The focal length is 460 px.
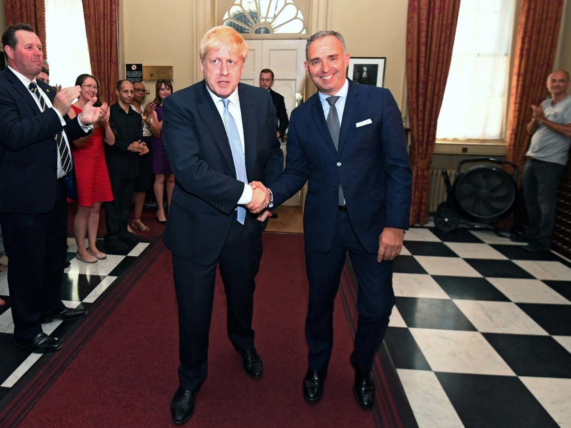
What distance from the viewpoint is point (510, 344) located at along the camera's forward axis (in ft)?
9.08

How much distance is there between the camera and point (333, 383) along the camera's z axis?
2293mm

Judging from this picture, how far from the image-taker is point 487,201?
494cm

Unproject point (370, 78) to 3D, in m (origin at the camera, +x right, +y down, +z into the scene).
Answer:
(1.06, -1.68, 5.67)

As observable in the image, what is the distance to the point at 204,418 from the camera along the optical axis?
2.01m

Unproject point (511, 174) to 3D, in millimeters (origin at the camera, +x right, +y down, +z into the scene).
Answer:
(2713, -469, 5462)

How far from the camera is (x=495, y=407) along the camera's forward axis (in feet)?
7.10

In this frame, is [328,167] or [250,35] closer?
[328,167]

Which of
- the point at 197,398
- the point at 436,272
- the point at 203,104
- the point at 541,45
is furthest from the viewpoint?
the point at 541,45

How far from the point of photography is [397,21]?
552 centimetres

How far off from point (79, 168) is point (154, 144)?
4.79 feet

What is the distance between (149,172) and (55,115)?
2.62 meters

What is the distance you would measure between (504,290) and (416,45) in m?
3.13

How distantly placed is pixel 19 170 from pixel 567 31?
5.68m

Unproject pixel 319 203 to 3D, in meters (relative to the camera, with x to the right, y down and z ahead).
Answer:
(0.15, -0.04, 1.97)

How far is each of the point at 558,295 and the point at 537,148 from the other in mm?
1736

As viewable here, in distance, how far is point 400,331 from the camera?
2.88m

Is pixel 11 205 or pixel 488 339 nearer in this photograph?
pixel 11 205

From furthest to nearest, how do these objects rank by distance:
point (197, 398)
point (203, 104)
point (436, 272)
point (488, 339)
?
1. point (436, 272)
2. point (488, 339)
3. point (197, 398)
4. point (203, 104)

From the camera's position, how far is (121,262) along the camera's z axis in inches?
156

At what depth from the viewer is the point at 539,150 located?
4.61 meters

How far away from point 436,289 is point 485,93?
129 inches

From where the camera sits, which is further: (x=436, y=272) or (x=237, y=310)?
(x=436, y=272)
